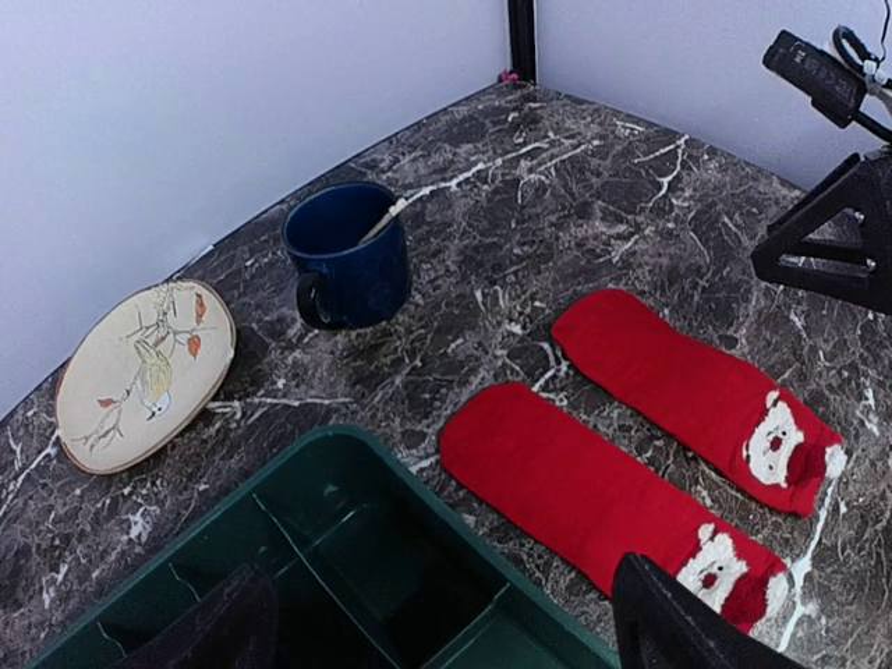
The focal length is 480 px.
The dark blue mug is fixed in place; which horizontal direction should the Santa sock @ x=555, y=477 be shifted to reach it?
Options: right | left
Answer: left
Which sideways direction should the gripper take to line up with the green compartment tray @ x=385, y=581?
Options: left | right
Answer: left
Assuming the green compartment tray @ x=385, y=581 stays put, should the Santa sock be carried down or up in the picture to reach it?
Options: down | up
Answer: down
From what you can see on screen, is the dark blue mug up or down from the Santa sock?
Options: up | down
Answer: up
